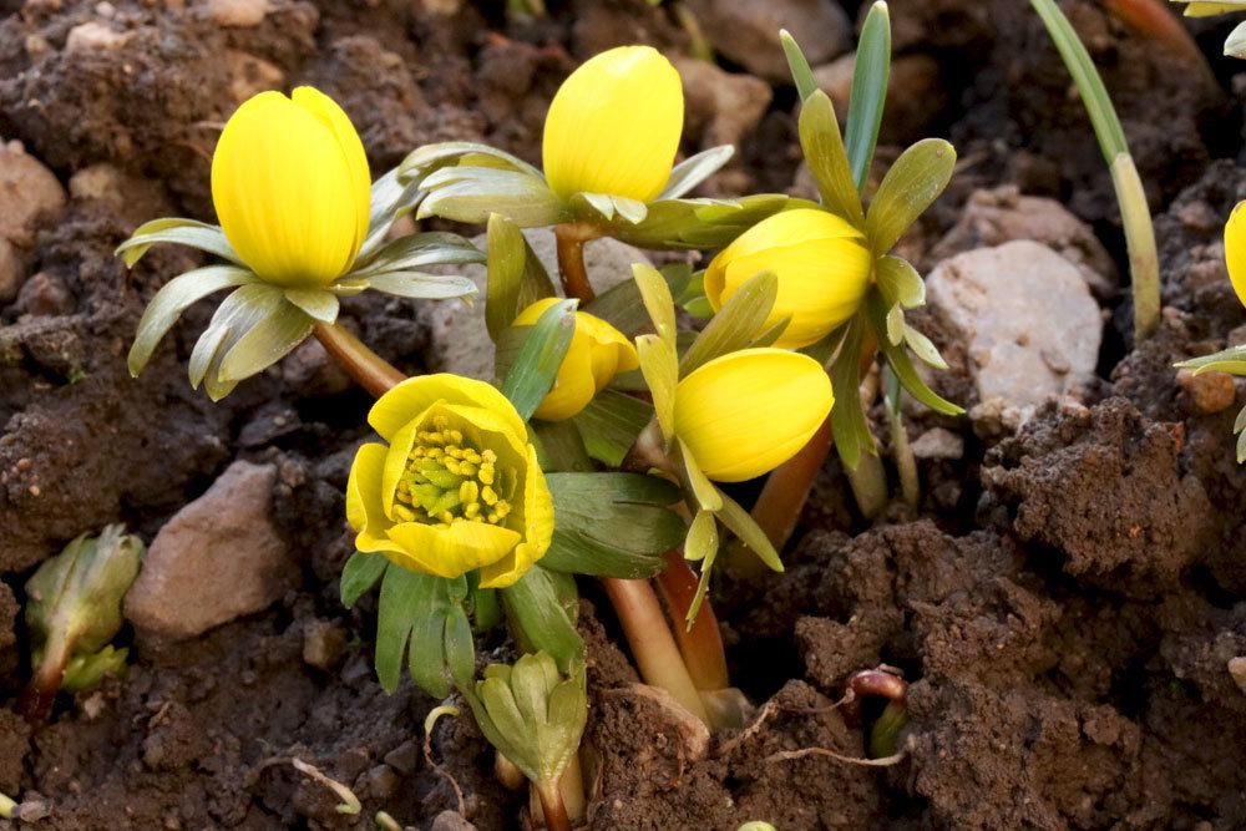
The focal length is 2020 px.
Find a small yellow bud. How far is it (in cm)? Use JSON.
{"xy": [292, 188], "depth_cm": 22.5}
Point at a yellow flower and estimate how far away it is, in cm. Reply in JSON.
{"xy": [451, 484], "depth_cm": 21.7}
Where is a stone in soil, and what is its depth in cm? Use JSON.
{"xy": [213, 560], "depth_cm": 26.6}
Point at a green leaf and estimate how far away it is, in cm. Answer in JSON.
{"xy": [491, 197], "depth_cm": 23.4}
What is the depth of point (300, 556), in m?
0.271
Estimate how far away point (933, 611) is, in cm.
24.3
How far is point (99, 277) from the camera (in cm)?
28.0
